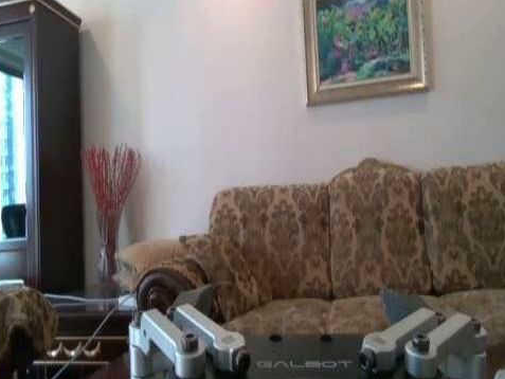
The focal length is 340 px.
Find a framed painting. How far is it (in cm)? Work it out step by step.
Location: (364, 28)
Opposite edges: (305, 38), (423, 30)
Size in the image = sqrt((423 - 305)**2 + (38 - 30)**2) = 118 px
Physical size ~ 76.2 cm
Distance from the camera = focal length * physical size / size in the image = 340 * 76.2 / 118 = 219.6 cm
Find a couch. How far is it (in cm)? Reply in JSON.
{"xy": [485, 239], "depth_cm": 174.9}
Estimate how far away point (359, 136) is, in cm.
227.5
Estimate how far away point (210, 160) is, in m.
2.46
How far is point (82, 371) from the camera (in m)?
1.67
